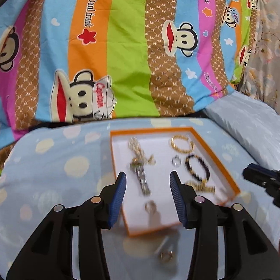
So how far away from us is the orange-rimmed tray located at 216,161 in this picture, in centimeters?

24.5

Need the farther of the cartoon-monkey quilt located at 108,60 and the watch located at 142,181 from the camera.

cartoon-monkey quilt

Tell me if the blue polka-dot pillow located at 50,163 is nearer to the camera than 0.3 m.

Yes.

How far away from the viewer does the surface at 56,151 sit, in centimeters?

24.3

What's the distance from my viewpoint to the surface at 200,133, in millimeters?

362

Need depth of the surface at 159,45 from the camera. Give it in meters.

0.416

